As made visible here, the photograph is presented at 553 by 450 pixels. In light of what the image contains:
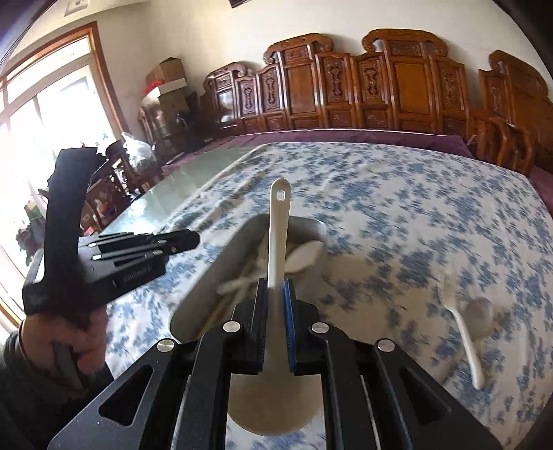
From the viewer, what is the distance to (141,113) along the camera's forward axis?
57.56 inches

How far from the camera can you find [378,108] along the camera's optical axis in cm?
95.4

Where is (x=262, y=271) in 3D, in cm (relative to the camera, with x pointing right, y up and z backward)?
(-1.8, -5.0, -28.1)

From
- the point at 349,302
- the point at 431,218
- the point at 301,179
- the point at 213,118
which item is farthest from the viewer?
the point at 213,118

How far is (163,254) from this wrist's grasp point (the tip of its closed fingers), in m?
0.09

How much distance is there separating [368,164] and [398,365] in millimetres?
495

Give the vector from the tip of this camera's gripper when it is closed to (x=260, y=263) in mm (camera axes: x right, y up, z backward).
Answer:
(-22, -5, -161)

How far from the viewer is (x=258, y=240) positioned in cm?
33.0

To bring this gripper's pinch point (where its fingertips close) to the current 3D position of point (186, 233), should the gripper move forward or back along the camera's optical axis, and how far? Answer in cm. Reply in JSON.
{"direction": "forward", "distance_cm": 7.5}

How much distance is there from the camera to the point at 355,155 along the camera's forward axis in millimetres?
523

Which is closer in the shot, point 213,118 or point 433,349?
point 433,349

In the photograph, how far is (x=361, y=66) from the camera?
2.865ft

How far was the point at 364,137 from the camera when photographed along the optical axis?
922mm

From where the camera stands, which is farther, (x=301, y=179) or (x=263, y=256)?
(x=301, y=179)

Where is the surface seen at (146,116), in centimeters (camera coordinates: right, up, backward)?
(-118.3, 106.8, -146.6)

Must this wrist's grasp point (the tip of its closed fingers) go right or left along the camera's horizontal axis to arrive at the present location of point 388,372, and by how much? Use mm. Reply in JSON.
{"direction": "right", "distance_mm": 35}

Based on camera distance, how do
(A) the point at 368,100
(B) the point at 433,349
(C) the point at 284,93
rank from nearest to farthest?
1. (B) the point at 433,349
2. (A) the point at 368,100
3. (C) the point at 284,93

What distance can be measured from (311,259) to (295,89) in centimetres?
136.8

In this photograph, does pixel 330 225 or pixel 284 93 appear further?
pixel 284 93

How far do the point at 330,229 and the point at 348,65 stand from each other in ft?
3.92

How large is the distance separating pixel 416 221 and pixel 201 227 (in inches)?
16.06

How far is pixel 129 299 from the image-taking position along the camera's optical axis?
0.32 metres

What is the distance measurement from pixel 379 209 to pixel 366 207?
0.92 inches

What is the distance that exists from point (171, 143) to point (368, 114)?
5.107 feet

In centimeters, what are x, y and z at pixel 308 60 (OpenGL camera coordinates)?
(21.3, 109.8, -101.2)

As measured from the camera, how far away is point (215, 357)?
0.06 m

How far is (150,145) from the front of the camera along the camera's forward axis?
1.59 metres
